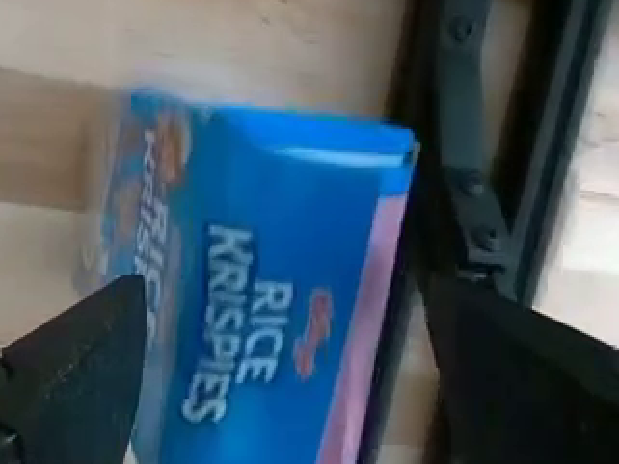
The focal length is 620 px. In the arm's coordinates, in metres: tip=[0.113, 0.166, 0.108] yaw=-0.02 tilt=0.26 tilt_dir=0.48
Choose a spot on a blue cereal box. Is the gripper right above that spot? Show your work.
Blue cereal box: at (253, 297)
Spot straight below the gripper: (278, 277)
Gap right in the image: about -0.005 m
Gap up in the image: about -0.003 m
Image right, in the arm's axes = (cos(yaw), sin(yaw)) = (cos(-0.02), sin(-0.02)) = (1.000, -0.020)
Image up, in the arm's axes = (-sin(yaw), cos(yaw)) = (0.020, 1.000)
Move = gap right * image right + gap up * image up = -0.005 * (1.000, -0.020) + (-0.003) * (0.020, 1.000) = (-0.005, -0.003) m
Target = tip + move = (0.113, 0.166) + (-0.005, -0.003) = (0.108, 0.163) m
Distance to move = sqrt((-0.005)^2 + (-0.003)^2) = 0.006 m
Lined up (within 0.02 m)? 0.006 < 0.02, so yes
